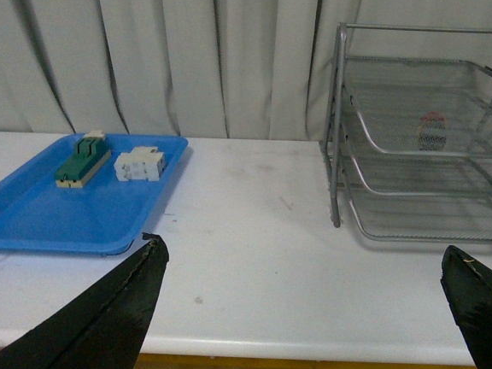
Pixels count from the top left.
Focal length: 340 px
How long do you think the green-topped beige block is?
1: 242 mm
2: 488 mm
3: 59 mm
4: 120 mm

4

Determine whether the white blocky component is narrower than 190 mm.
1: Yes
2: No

1

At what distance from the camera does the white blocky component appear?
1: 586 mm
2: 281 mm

1

